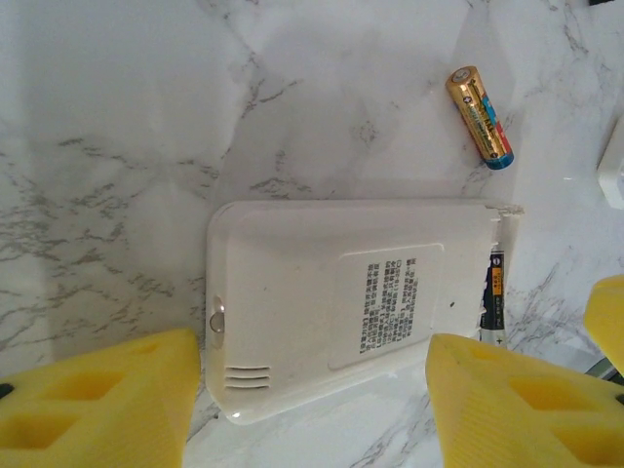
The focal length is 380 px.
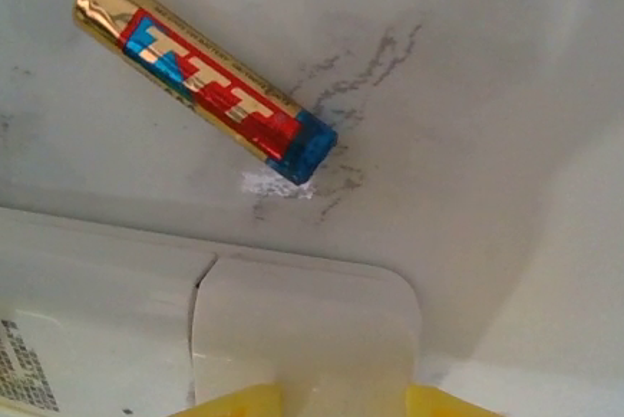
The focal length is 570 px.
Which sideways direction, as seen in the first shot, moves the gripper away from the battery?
Left
